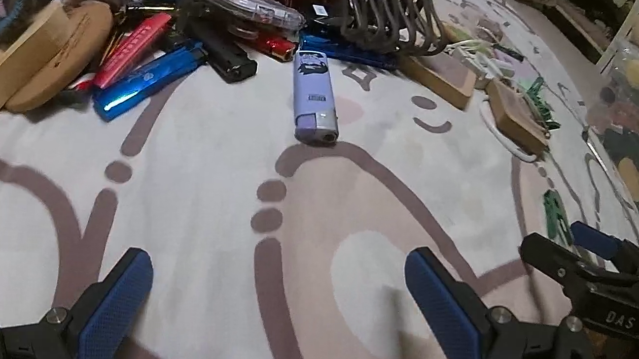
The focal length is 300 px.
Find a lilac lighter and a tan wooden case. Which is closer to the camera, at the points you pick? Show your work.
Lilac lighter: pixel (313, 95), depth: about 17.2 cm
Tan wooden case: pixel (42, 57), depth: about 13.7 cm
Compare the depths: 13.7 < 17.2
Closer to the camera: tan wooden case
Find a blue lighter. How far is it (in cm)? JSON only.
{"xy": [145, 83], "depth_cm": 16.1}
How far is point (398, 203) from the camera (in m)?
0.148
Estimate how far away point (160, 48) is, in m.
0.193
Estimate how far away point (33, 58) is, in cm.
13.2
